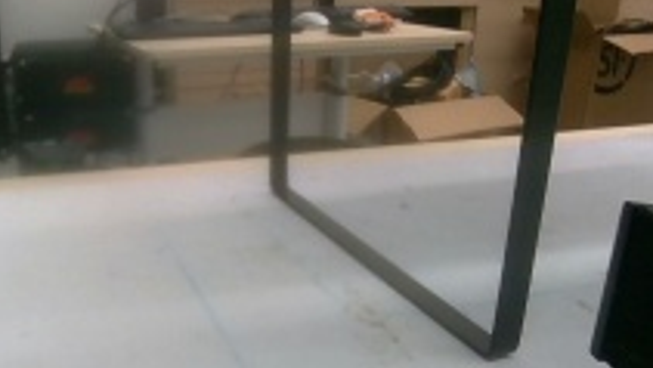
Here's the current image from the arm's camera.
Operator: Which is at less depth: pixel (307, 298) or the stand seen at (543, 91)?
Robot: The stand seen at (543, 91) is nearer the lens.
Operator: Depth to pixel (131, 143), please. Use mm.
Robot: Approximately 1724 mm.
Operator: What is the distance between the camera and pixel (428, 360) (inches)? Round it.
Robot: Around 10 in.
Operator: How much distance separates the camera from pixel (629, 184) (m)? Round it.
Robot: Looks like 0.47 m.
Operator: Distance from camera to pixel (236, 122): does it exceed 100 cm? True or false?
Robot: True
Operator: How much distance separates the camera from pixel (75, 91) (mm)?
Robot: Maybe 1841 mm.
